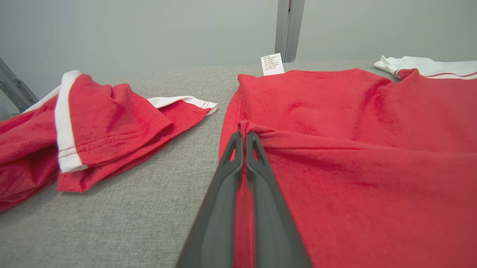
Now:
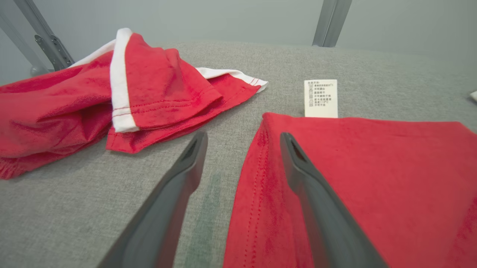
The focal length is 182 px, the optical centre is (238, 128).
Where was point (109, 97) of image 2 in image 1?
[54, 140]
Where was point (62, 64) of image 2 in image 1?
[28, 106]
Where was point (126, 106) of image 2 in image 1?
[72, 146]
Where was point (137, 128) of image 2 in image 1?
[85, 166]
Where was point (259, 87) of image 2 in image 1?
[209, 109]
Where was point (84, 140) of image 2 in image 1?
[33, 185]
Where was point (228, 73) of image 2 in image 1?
[181, 100]
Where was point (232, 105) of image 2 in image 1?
[182, 130]
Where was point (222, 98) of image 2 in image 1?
[173, 125]
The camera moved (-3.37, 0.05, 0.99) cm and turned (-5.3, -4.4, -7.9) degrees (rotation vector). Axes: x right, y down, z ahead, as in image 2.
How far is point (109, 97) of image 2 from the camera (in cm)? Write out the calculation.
Match in image 1: (54, 140)
Lens distortion: too large to triangulate
Depth ≈ 13.8 cm
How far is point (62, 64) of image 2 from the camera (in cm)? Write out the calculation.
Match in image 1: (28, 106)
Lens distortion: too large to triangulate
Depth ≈ 69.1 cm
